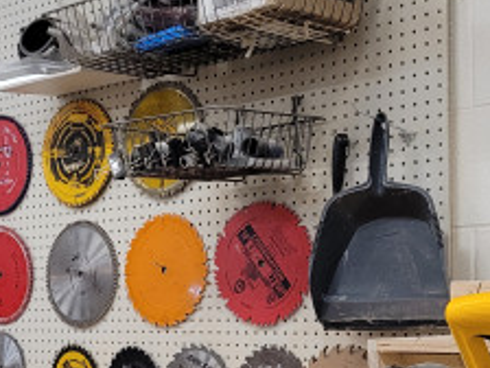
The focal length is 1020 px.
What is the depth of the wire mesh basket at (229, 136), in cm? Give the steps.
Endpoints: (113, 149), (313, 136)
Real span ~ 35.3 cm
Span in the image = sqrt((313 - 113)**2 + (149 - 136)**2) = 200 px
Depth = focal length * real span / span in the image = 1020 * 35.3 / 200 = 180.0 cm
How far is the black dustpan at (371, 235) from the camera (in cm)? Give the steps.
Endpoints: (379, 112), (391, 330)
Real span ~ 36.4 cm
Span in the image = sqrt((391 - 379)**2 + (330 - 112)**2) = 218 px
Depth = focal length * real span / span in the image = 1020 * 36.4 / 218 = 170.3 cm
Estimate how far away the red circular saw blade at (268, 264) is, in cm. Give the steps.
Endpoints: (262, 201), (262, 327)
Real span ~ 23.7 cm
Span in the image = 327 - 201 = 126 px
Depth = focal length * real span / span in the image = 1020 * 23.7 / 126 = 191.9 cm
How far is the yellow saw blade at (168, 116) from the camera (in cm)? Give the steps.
Endpoints: (174, 79), (154, 198)
Real span ~ 24.6 cm
Span in the image = sqrt((174 - 154)**2 + (198 - 79)**2) = 121 px
Depth = focal length * real span / span in the image = 1020 * 24.6 / 121 = 207.4 cm
